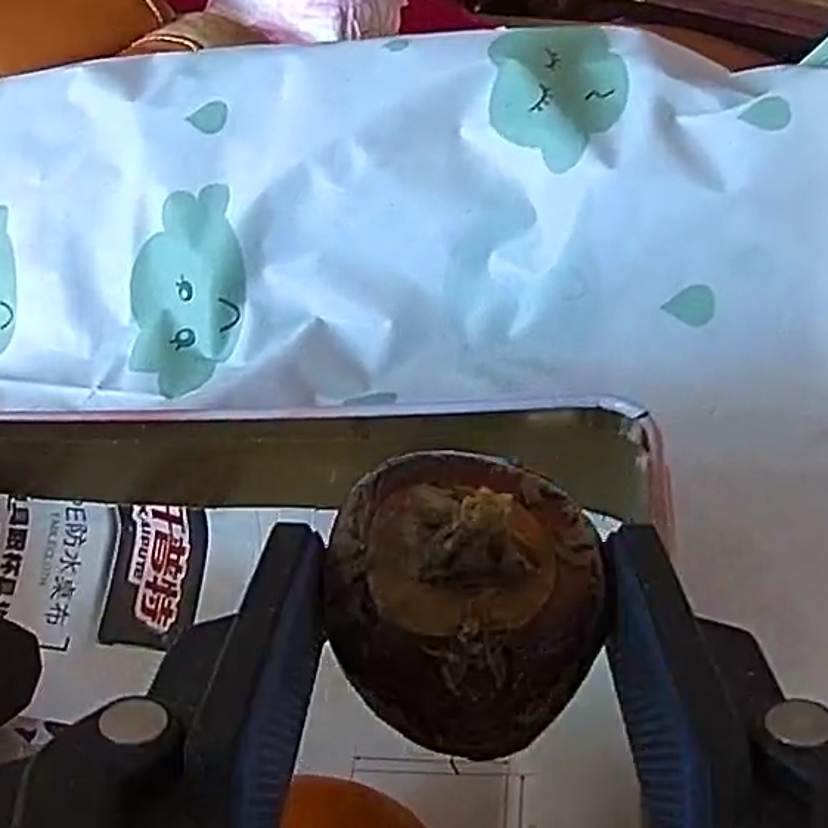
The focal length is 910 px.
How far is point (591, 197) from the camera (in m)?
0.238
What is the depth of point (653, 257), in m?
0.236
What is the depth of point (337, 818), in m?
0.116
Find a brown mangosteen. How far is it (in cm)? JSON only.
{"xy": [465, 594], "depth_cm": 10.5}
